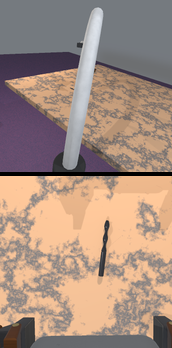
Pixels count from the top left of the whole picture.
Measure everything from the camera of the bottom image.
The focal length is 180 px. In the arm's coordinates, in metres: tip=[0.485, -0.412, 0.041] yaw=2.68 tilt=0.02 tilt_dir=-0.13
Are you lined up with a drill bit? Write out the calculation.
Drill bit: at (104, 250)
Where the gripper would land: (95, 297)
Error right in the image ≈ 0.013 m
Error up in the image ≈ 0.069 m
Image right, in the arm's axes = (cos(yaw), sin(yaw)) = (cos(2.68), sin(2.68)) = (-0.895, 0.445)
Image up, in the arm's axes = (-sin(yaw), cos(yaw)) = (-0.445, -0.895)
Move = error right · image right + error up · image up = 0.013 · (-0.895, 0.445) + 0.069 · (-0.445, -0.895) = (-0.042, -0.056) m
New position = tip + move = (0.485, -0.412) + (-0.042, -0.056) = (0.443, -0.468) m
Length of the move = √((-0.042)² + (-0.056)²) = 0.070 m
Lined up (within 0.02 m)? 0.070 ≥ 0.02, so no
